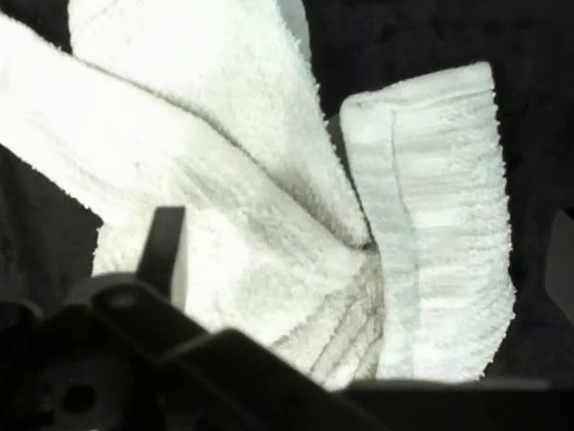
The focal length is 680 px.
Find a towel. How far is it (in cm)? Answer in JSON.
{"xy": [418, 125], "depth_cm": 22.0}
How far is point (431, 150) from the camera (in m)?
0.22
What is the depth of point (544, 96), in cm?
24.6
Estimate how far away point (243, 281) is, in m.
0.22
